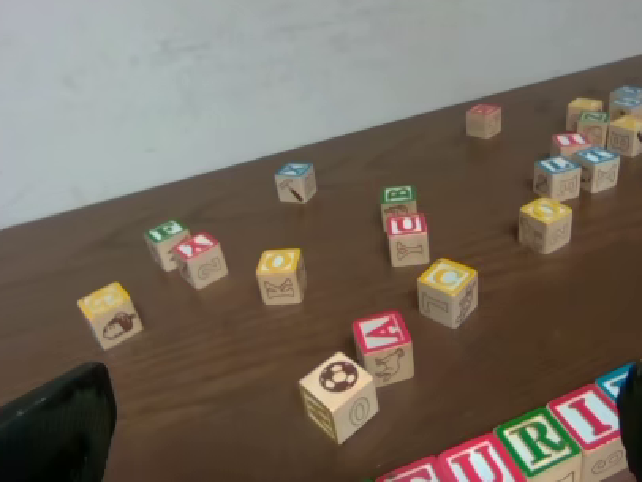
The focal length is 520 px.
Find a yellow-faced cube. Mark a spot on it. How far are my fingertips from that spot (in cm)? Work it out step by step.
Where the fingertips would meet: at (356, 392), depth ~ 9.5 cm
Yellow-faced cube: at (106, 305), depth ~ 35.9 cm
Forward = object depth - fingertip depth = 35.9 - 9.5 = 26.4 cm
Right of the fingertips ~ -17.8 cm
Down from the fingertips ~ 3.3 cm
Total distance = sqrt(forward**2 + right**2 + down**2) = sqrt(26.4**2 + (-17.8)**2 + 3.3**2) = 32.0 cm
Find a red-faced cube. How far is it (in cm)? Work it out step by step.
Location: (196, 252)
Edge pixels: (191, 236), (209, 283)
Size in the image = sqrt((209 - 191)**2 + (283 - 236)**2) = 50 px
Physical size ~ 4.2 cm
Depth = focal length * physical size / size in the image = 520 * 4.2 / 50 = 43.7 cm
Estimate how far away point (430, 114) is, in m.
0.686
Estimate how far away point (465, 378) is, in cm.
30.6
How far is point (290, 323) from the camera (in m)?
0.366
